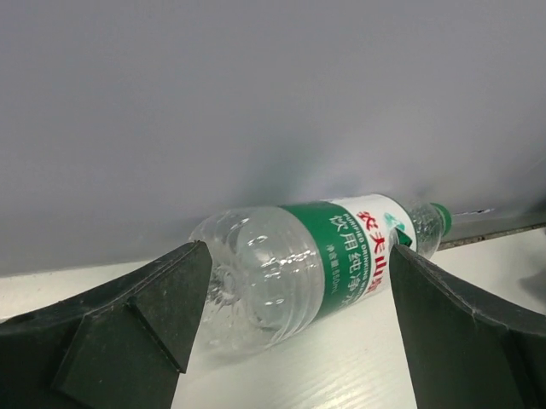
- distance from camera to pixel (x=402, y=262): 12.1cm.
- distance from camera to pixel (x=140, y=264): 20.2cm.
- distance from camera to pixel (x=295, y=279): 16.7cm.
